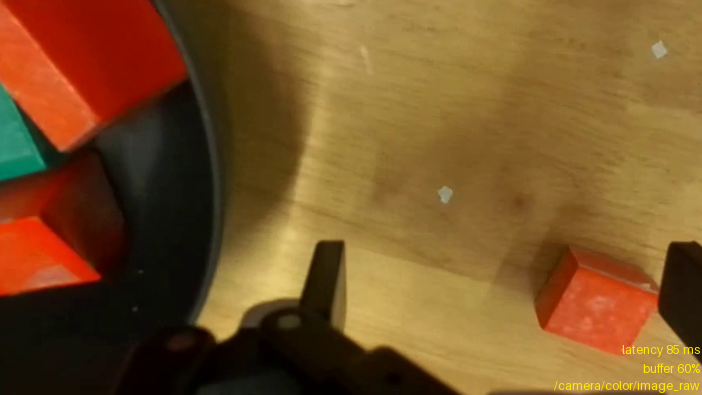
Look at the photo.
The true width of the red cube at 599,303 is 0.035 m.
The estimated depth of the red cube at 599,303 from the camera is 0.198 m.
